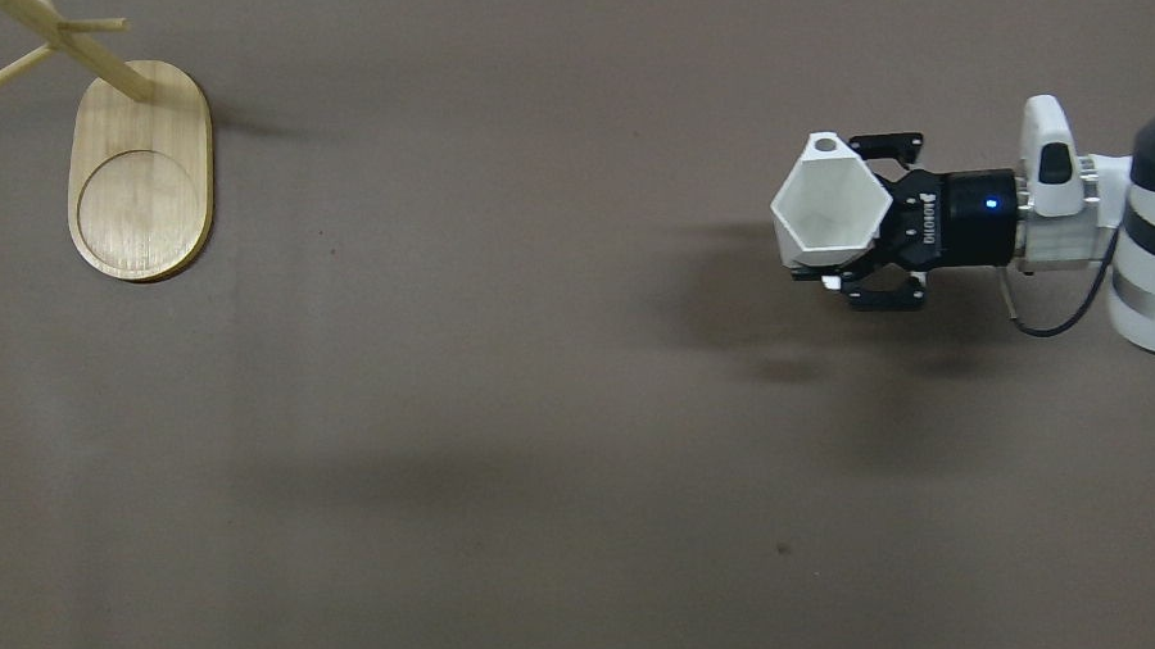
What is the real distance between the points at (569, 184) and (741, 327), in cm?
22.3
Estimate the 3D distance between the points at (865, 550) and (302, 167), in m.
0.667
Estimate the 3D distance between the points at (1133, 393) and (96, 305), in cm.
101.1
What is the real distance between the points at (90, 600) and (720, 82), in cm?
78.1
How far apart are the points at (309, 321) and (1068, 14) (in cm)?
81.7
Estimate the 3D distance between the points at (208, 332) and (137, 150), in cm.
19.3
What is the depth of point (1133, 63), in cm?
87.7
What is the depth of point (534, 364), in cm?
85.0
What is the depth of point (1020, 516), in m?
0.839
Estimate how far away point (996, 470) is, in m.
0.844
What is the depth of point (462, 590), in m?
0.838
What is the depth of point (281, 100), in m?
0.874
